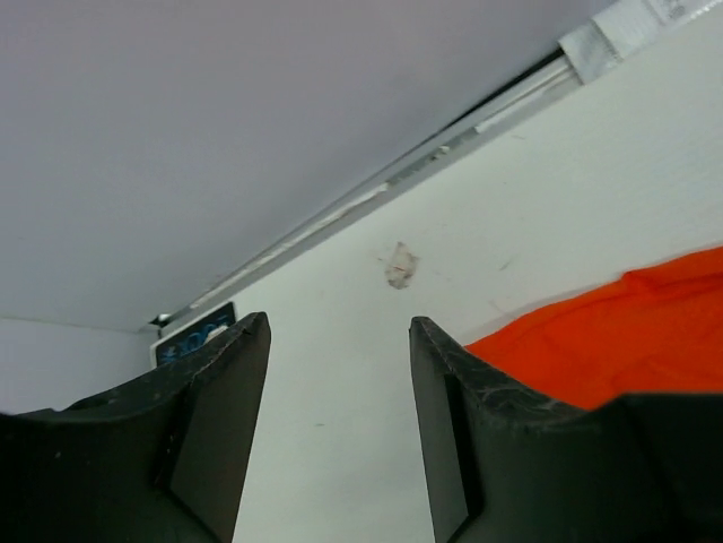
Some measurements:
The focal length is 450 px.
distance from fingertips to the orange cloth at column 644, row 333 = 159 millimeters
